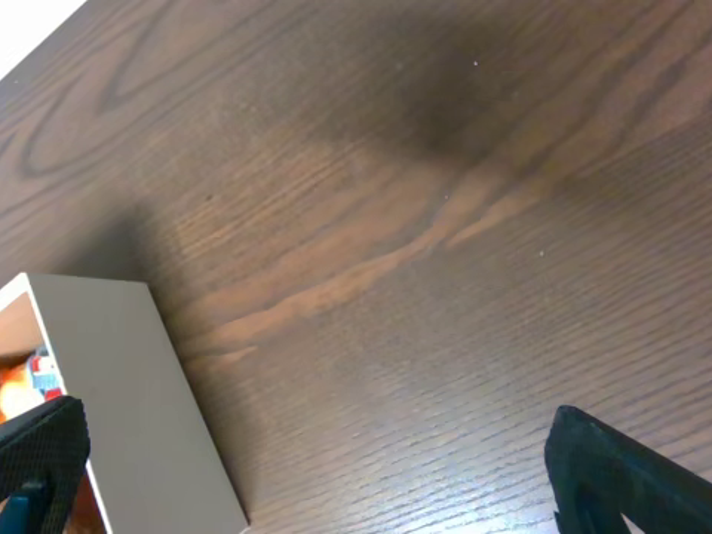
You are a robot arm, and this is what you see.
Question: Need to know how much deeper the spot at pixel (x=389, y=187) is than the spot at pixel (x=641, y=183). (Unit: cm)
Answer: ~4.0 cm

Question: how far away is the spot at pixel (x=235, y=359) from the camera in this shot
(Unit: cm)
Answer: ~31.9 cm

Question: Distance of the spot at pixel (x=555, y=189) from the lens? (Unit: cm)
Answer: ~27.0 cm

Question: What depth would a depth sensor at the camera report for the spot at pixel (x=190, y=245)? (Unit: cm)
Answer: ~33.9 cm

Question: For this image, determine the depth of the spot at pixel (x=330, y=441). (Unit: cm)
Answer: ~29.4 cm

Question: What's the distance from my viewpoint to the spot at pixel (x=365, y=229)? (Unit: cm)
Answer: ~30.0 cm

